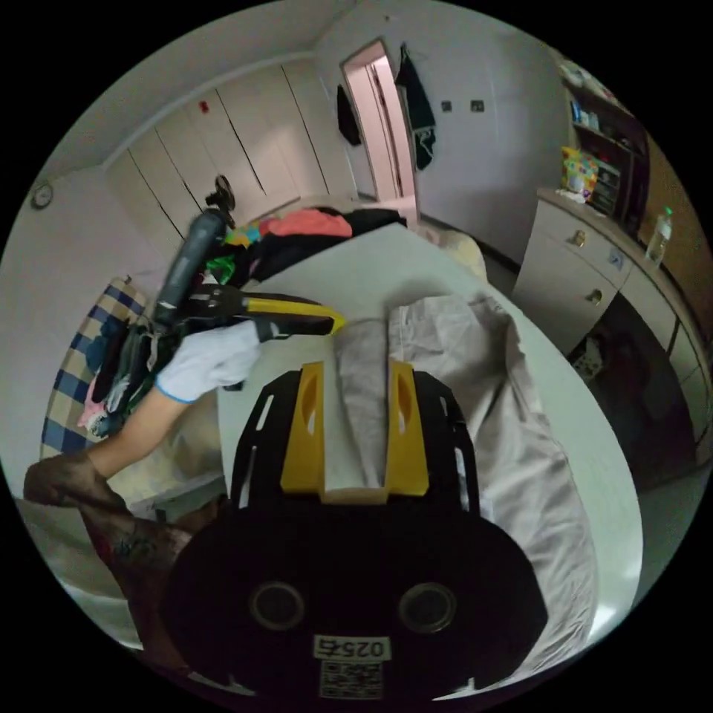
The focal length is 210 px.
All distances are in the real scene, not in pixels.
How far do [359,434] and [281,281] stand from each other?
0.390m

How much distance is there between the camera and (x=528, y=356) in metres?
0.227

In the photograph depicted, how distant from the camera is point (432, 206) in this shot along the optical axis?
1848 millimetres

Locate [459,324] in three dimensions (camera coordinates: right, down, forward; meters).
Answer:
(0.142, -0.057, 0.275)

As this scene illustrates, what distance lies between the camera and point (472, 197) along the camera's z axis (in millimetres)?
1331

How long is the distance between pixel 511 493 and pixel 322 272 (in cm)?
47.7

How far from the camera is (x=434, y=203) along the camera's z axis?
1.797 m

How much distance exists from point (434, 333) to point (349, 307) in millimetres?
144

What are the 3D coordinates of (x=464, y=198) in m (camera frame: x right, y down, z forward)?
(0.966, -1.520, 1.418)

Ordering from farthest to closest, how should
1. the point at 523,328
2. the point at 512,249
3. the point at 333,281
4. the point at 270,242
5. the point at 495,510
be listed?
the point at 512,249 → the point at 270,242 → the point at 333,281 → the point at 523,328 → the point at 495,510

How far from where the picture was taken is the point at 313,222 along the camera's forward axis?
0.797m

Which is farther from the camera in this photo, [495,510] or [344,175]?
[344,175]

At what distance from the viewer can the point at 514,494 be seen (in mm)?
151

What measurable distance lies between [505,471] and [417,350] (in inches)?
7.00

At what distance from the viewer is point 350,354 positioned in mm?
290

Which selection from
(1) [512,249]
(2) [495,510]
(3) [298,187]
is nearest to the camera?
(2) [495,510]

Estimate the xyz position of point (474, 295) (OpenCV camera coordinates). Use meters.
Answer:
(0.186, -0.111, 0.297)

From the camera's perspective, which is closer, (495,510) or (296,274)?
(495,510)

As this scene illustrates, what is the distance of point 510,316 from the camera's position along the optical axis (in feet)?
0.814

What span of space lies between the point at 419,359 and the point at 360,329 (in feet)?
0.328

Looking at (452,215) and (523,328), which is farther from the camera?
(452,215)

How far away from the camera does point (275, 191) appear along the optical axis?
2438 mm

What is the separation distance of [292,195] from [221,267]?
266.4cm
